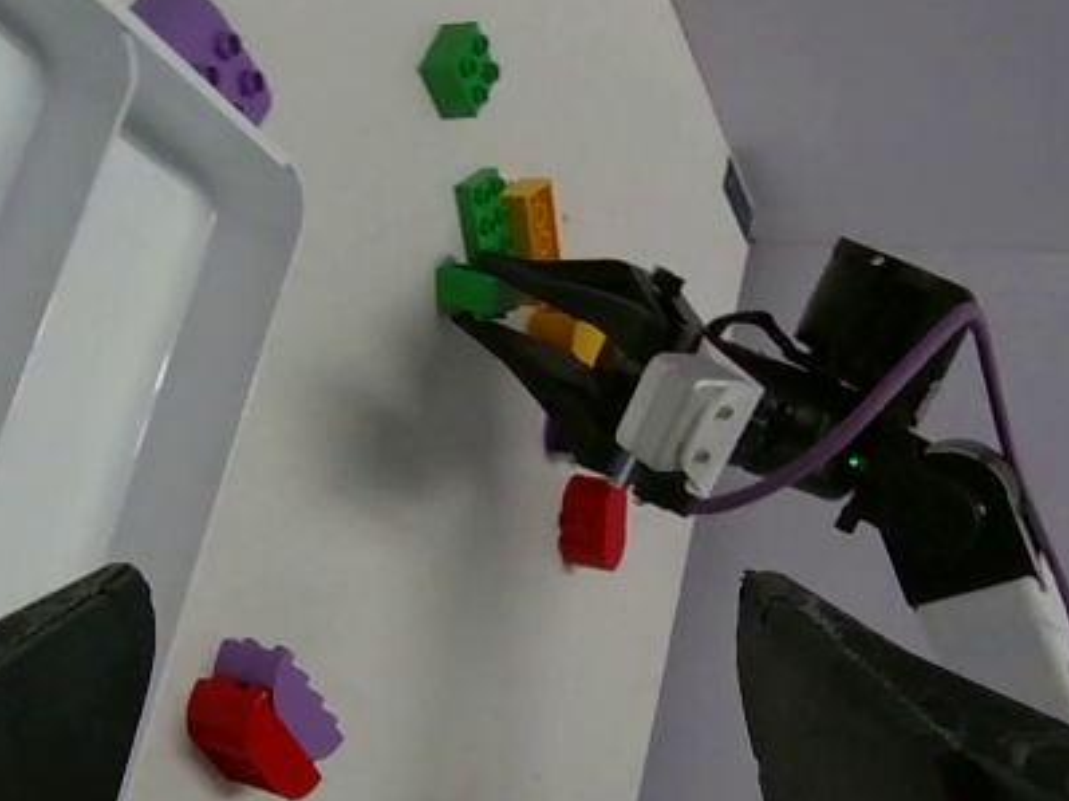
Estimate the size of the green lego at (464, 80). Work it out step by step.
Real span: about 4.3 cm
Edges: (442, 28), (479, 114)
Span in pixels = sqrt((479 - 442)^2 + (114 - 28)^2) = 94 px
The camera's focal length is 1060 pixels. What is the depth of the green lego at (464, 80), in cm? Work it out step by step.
Depth = focal length * real span / span in pixels = 1060 * 4.3 / 94 = 48.5 cm
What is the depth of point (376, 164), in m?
0.47
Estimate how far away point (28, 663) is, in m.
0.11
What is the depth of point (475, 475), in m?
0.59
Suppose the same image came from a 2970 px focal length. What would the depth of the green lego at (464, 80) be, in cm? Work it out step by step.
Depth = focal length * real span / span in pixels = 2970 * 4.3 / 94 = 135.9 cm
